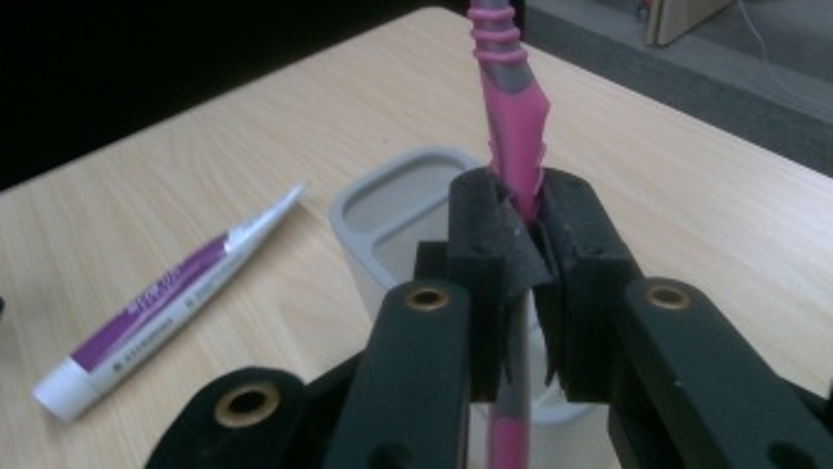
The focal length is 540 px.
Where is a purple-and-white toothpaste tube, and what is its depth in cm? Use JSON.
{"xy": [151, 317], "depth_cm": 32.3}
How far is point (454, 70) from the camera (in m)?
0.543
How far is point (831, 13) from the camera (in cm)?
186.6
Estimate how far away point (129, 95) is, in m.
0.712
